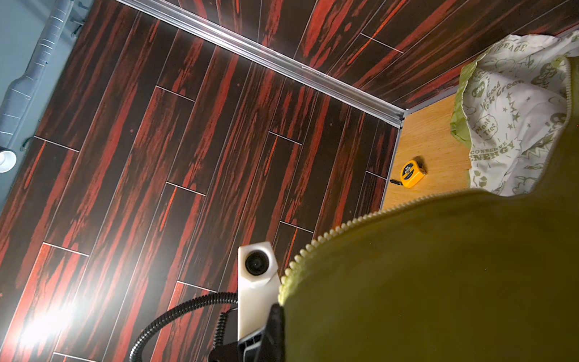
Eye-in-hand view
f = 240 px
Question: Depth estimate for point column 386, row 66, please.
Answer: 61 cm

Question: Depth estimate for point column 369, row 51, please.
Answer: 58 cm

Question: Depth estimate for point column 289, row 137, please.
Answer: 74 cm

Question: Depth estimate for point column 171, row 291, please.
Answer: 65 cm

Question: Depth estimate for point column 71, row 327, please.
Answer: 60 cm

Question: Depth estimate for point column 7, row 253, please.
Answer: 58 cm

